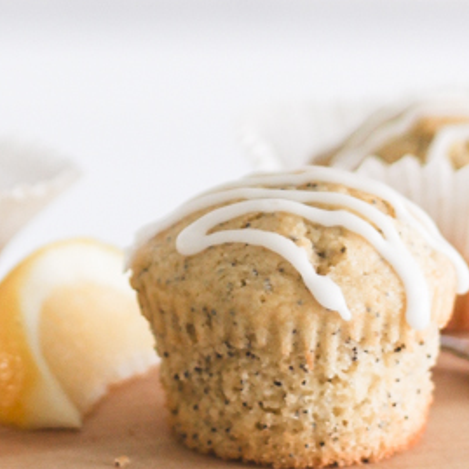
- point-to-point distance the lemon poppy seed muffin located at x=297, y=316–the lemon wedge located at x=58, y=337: 55 millimetres
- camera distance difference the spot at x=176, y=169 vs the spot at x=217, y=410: 490 millimetres
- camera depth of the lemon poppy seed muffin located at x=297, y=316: 675 millimetres
